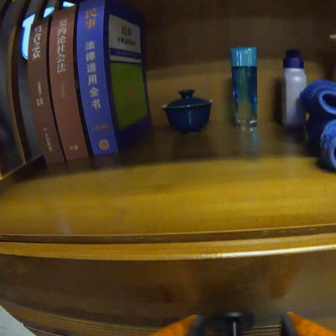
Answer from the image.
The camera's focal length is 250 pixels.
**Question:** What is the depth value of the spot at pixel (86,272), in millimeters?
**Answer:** 126 mm

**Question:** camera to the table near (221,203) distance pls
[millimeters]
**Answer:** 145 mm

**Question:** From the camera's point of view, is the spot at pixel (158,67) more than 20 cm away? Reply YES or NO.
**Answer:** YES

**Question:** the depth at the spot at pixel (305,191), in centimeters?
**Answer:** 14.2 cm

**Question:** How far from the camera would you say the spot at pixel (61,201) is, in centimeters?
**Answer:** 19.9 cm

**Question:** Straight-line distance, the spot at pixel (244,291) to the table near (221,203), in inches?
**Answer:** 2.3 in

